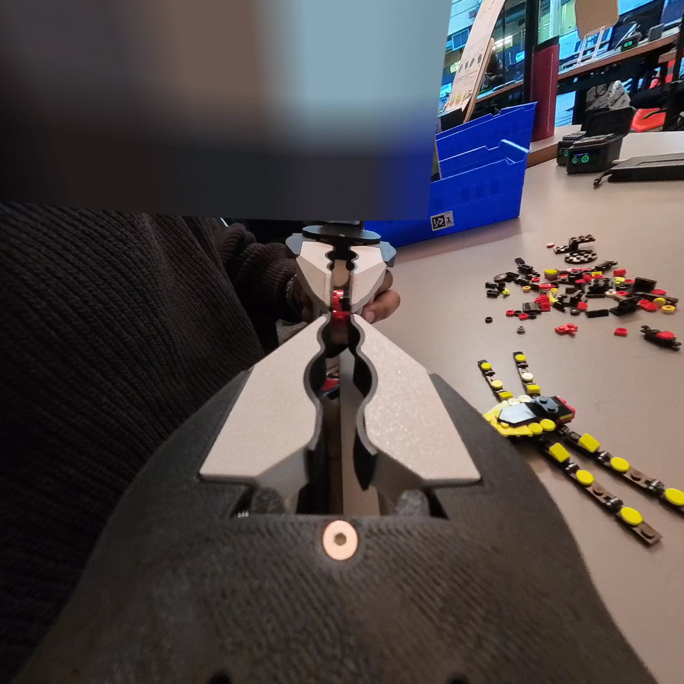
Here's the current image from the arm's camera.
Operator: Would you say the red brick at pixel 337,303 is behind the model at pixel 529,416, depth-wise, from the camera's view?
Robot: nope
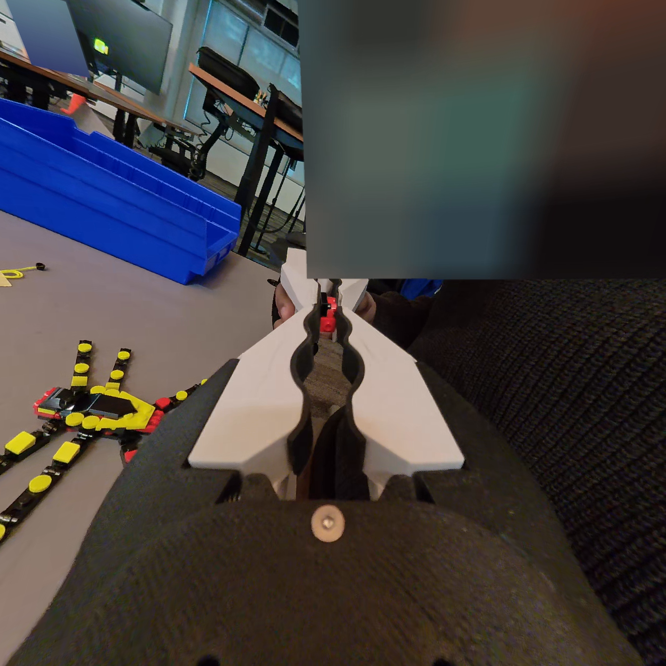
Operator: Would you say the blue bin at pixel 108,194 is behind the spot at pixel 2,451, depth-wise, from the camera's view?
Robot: yep
